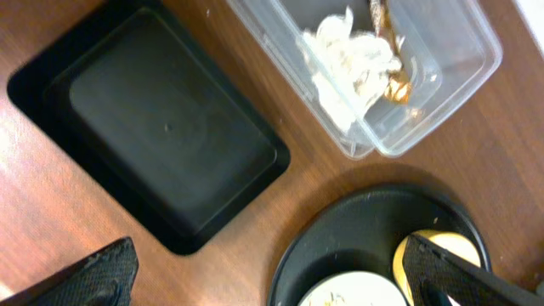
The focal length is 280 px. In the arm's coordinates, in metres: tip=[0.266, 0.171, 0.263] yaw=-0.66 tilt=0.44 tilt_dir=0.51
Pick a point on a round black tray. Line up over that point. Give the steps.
Round black tray: pixel (350, 240)
Where the gripper would land: (234, 168)
Offset right in the picture ≈ 0.167 m
Offset up in the picture ≈ -0.108 m
Picture right, in the arm's axes = (cos(yaw), sin(yaw)) = (cos(-0.66), sin(-0.66)) = (0.790, -0.613)
Picture up, in the arm's axes = (-sin(yaw), cos(yaw)) = (0.613, 0.790)
Move = offset right * picture right + offset up * picture up = 0.167 * (0.790, -0.613) + (-0.108) * (0.613, 0.790) = (0.066, -0.188) m
Goal = tip + move = (0.266, 0.171) + (0.066, -0.188) = (0.332, -0.017) m
Distance to move = sqrt(0.066^2 + (-0.188)^2) = 0.199 m
Lined up to begin with (within 0.02 m)? 0.199 >= 0.02, so no
